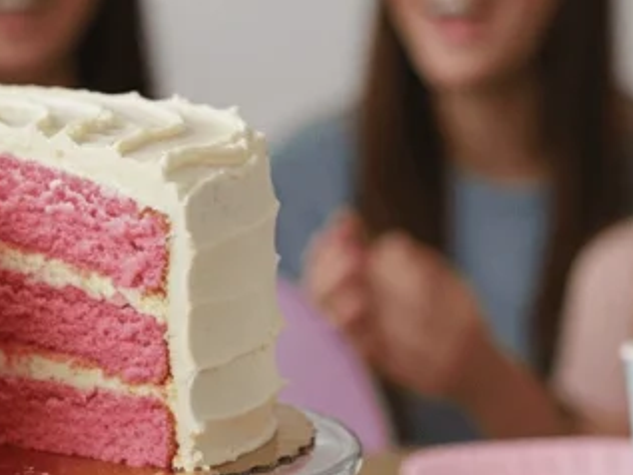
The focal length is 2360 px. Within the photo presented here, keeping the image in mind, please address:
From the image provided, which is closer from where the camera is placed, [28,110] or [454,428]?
[28,110]

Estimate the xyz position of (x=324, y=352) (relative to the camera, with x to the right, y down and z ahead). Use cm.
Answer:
(1, 18, 363)

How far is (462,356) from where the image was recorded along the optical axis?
4.35m

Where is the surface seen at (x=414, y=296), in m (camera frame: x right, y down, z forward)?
(0.18, 0.11, 4.37)

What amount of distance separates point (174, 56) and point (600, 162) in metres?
1.00

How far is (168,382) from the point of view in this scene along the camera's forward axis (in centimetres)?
185

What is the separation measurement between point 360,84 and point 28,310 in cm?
260

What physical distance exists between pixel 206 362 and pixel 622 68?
10.1ft

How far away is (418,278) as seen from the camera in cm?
441

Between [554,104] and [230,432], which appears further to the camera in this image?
[554,104]

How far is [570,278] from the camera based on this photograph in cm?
451

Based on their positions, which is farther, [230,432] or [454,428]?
[454,428]

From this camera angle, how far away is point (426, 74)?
4445 millimetres

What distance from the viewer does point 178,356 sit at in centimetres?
183

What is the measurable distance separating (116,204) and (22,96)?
0.25 meters

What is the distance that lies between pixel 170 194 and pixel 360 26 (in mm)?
3161

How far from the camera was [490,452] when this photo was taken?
8.04 ft

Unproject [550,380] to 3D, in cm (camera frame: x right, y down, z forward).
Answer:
(45, 27, 453)

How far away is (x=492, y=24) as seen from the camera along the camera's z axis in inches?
172

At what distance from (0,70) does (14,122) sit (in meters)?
2.30

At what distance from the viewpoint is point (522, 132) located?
14.7ft
